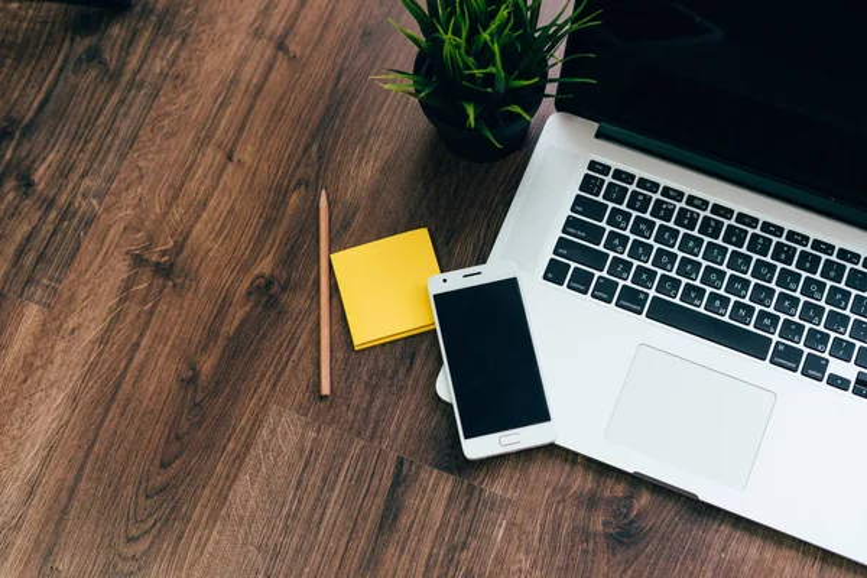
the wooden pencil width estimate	8 millimeters
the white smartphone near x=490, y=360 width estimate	67 millimeters
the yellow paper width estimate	80 millimeters
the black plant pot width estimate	79 millimeters
